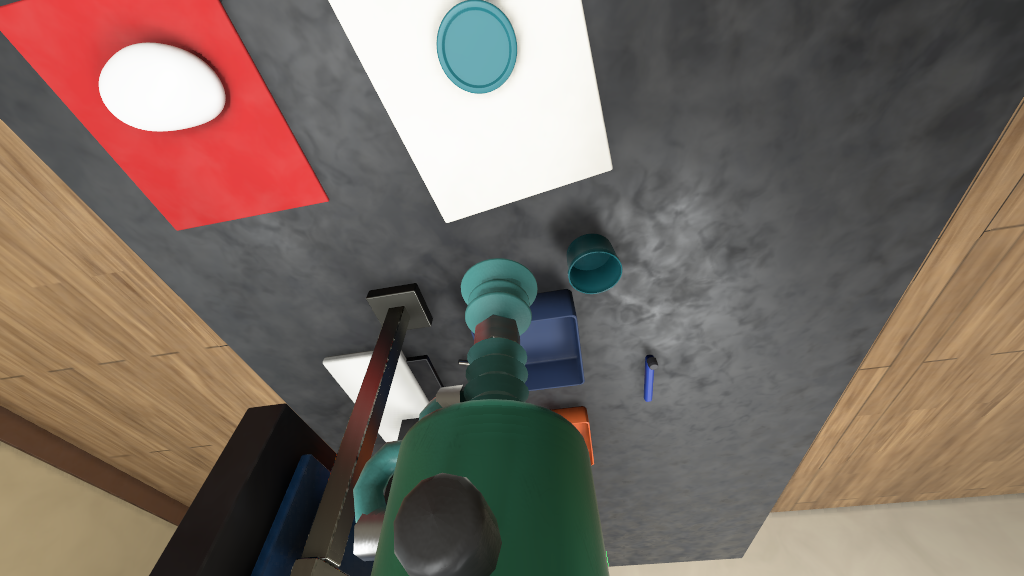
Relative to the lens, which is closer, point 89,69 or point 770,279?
point 89,69

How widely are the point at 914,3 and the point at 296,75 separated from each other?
1.802 ft

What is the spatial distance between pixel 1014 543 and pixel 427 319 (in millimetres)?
4388

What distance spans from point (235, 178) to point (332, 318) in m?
0.222

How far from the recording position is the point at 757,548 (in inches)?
110.99

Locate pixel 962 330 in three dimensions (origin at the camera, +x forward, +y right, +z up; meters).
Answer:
(1.664, 1.962, -0.185)

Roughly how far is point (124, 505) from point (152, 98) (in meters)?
3.405

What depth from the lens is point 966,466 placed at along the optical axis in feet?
8.173

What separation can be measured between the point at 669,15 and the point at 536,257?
0.906 ft

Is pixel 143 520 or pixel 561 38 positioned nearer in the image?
pixel 561 38

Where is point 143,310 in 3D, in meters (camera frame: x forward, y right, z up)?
(1.555, -1.500, -0.092)

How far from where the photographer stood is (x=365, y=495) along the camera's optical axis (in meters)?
0.078

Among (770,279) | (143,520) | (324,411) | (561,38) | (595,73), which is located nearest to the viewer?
(561,38)

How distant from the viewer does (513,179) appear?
419mm

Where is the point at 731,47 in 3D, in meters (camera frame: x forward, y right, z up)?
(0.347, 0.199, 0.218)

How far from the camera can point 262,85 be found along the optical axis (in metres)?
0.360

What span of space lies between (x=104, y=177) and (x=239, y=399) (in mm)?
1932

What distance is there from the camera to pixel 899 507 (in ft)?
9.315

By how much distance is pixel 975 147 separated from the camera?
0.407 m

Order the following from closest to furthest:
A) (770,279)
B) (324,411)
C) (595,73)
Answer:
(595,73) → (770,279) → (324,411)

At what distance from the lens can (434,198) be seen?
433mm

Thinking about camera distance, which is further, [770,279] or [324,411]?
[324,411]

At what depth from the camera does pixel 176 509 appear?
2.735 meters
